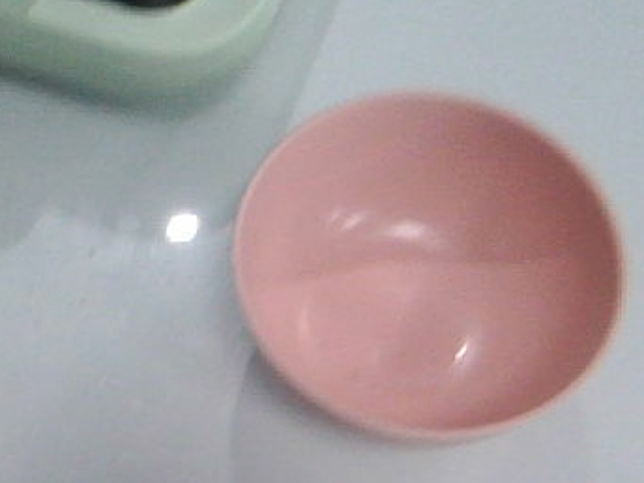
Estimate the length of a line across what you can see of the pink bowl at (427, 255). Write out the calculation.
True size ≈ 13.0 cm
Opposite edges: (234, 249), (620, 284)
Apparent size = √((620 - 234)² + (284 - 249)²) = 388 px
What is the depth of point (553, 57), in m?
0.430
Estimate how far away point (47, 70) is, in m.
0.382
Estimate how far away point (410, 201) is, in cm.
38.2
